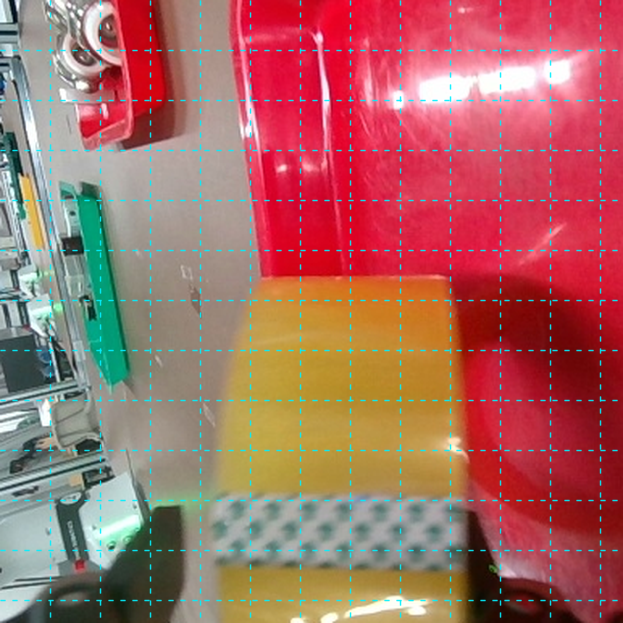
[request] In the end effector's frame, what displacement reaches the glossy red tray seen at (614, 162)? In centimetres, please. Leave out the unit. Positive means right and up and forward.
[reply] (+6.9, +9.6, -1.1)
